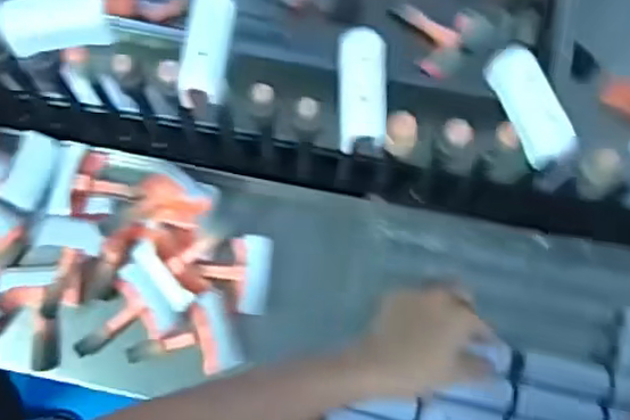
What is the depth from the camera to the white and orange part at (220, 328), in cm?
69.4
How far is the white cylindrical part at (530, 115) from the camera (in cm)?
47.5
